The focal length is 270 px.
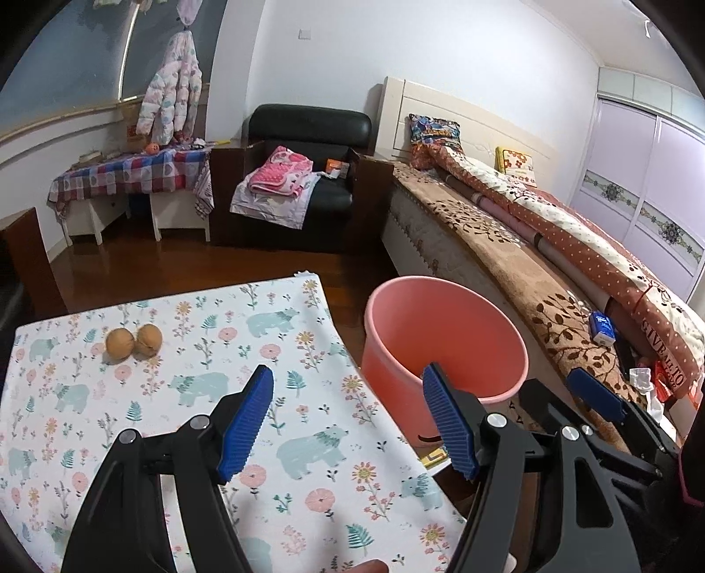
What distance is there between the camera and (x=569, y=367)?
0.353 m

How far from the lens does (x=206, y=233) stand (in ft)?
4.416

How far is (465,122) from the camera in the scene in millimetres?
1555

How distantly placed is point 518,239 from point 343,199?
0.835 meters

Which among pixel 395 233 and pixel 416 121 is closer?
pixel 395 233

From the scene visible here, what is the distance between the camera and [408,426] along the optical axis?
0.964 ft

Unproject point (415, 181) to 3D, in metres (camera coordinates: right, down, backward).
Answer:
(0.313, -0.564, -1.191)

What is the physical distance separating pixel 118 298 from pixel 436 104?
221.8 centimetres

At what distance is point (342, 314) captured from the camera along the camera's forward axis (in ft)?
3.640

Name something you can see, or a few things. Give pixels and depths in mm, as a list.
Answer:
- bear-print cloth [282,440]: 211 mm
- wooden floor [246,264]: 1265 mm

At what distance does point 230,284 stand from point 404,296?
957 mm

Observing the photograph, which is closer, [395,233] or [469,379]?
[469,379]

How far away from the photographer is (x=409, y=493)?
182mm

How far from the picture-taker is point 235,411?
0.263 ft

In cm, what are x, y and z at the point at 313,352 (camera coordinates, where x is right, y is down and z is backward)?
(-4.2, 5.9, -29.8)

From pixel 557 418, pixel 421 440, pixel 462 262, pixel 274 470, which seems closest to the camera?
pixel 557 418

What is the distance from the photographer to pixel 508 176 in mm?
1550

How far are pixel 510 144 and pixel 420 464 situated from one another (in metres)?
2.374
